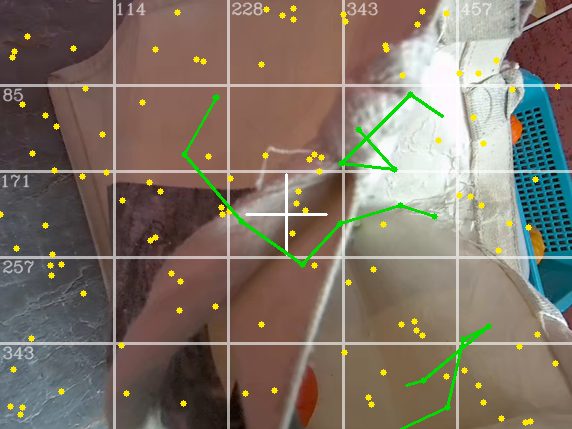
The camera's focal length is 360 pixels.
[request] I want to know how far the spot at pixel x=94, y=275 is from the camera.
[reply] About 0.269 m.
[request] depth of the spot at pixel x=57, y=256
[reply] 0.254 m or so.
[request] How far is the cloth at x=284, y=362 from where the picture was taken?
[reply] Its depth is about 0.073 m.
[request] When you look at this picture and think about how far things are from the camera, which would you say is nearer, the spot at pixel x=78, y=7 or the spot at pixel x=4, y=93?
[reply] Looks like the spot at pixel x=4, y=93.
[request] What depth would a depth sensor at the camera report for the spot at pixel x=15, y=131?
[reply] It's roughly 0.245 m from the lens.
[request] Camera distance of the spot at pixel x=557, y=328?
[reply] 0.216 m, roughly.
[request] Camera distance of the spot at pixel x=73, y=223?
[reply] Maybe 0.263 m.
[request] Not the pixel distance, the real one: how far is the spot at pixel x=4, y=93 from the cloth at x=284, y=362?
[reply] Somewhere around 0.288 m.
